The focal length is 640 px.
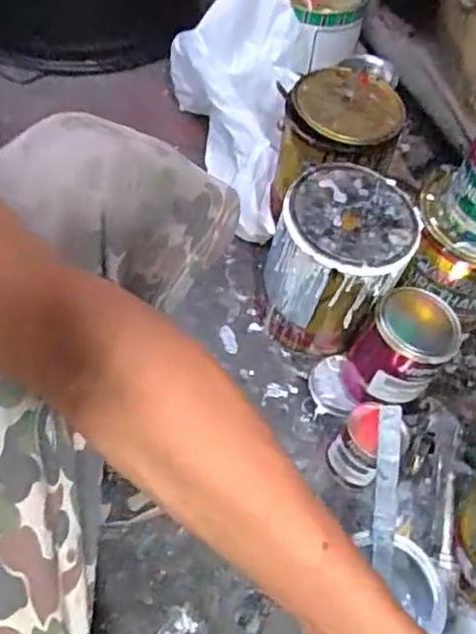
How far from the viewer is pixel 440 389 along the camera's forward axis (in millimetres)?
902

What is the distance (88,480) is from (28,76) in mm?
1051

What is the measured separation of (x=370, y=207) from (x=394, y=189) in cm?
4.5

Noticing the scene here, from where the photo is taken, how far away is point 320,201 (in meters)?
0.76

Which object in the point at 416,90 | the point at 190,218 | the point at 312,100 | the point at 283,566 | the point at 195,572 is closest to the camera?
the point at 283,566

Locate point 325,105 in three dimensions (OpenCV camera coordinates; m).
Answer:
(0.125, -0.301, 0.892)

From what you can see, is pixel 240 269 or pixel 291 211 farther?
pixel 240 269

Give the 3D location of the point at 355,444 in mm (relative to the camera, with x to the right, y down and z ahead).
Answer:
(135, 146, 736)

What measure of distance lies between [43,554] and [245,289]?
2.140 ft

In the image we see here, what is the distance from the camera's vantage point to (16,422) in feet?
1.18

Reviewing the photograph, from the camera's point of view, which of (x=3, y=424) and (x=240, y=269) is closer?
(x=3, y=424)

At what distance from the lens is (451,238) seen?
766 millimetres

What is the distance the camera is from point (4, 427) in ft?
1.17

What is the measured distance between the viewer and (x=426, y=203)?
807 millimetres

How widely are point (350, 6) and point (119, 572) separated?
37.49 inches

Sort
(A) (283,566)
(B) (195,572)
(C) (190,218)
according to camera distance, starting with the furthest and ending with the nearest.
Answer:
(B) (195,572)
(C) (190,218)
(A) (283,566)

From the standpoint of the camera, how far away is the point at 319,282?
752 millimetres

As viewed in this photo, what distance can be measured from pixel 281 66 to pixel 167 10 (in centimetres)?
27.5

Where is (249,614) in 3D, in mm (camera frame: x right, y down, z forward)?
(13, 316, 693)

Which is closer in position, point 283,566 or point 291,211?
point 283,566

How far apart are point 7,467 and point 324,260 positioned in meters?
0.45

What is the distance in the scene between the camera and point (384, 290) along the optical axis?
2.476 feet

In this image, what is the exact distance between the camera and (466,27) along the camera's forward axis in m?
0.93
